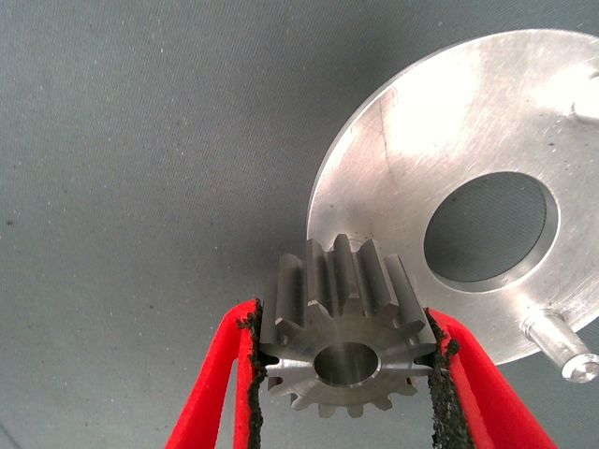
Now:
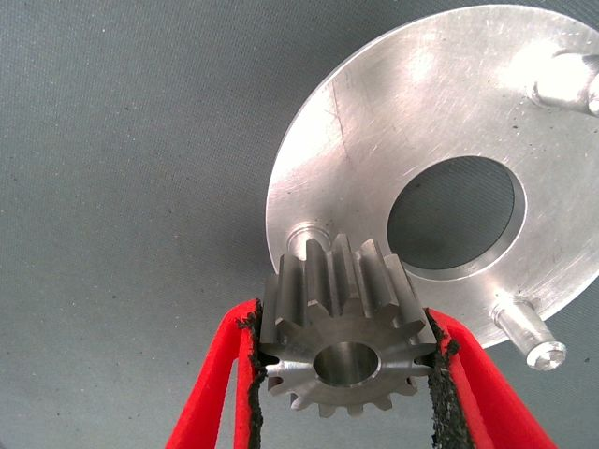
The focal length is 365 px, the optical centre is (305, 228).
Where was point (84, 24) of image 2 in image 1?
[144, 45]
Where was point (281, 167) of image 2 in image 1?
[324, 182]
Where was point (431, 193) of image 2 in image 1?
[467, 207]
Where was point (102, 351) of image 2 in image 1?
[135, 361]
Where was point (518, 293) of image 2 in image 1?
[549, 305]
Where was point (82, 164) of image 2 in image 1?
[131, 176]
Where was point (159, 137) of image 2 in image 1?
[207, 151]
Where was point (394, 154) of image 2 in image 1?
[434, 170]
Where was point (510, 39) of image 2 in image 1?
[549, 61]
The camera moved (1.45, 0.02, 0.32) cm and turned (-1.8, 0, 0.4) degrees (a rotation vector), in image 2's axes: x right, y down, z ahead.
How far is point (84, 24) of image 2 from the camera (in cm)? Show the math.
Match in image 1: (144, 45)
Lens distortion: small
With the camera's turn undone = (144, 45) rotated by (1.8, 0, -0.4) degrees = (140, 32)
Shift in x = 140 − 84 = 56 px
Pixels from centre = 140 − 305 = -165 px
Depth = (focal length × move right − pixels from centre × move ahead) ÷ shift = (365 × 1.45 − (-165) × 0.32) ÷ 56 = (529.25 − (-52.8)) ÷ 56 = 582.05 ÷ 56 = 10.4 cm
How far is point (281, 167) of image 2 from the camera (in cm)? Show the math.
Match in image 1: (324, 182)
Lens distortion: small
With the camera's turn undone = (324, 182) rotated by (1.8, 0, -0.4) degrees = (324, 170)
Shift in x = 324 − 281 = 43 px
Pixels from centre = 324 − 305 = 19 px
Depth = (focal length × move right − pixels from centre × move ahead) ÷ shift = (365 × 1.45 − 19 × 0.32) ÷ 43 = (529.25 − 6.08) ÷ 43 = 523.17 ÷ 43 = 12.2 cm
